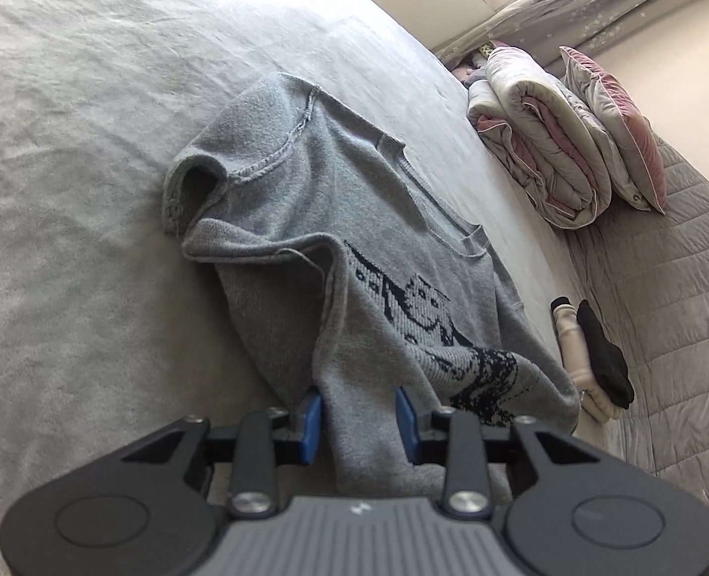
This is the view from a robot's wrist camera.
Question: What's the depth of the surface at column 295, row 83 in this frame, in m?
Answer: approximately 0.295 m

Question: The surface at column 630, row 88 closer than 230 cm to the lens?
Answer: yes

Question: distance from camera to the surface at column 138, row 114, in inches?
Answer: approximately 7.0 in

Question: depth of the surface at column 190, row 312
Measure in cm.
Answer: approximately 15.5 cm

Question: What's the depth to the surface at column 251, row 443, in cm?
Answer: approximately 8.1 cm

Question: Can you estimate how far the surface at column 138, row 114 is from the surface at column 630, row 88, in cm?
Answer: approximately 218.5 cm

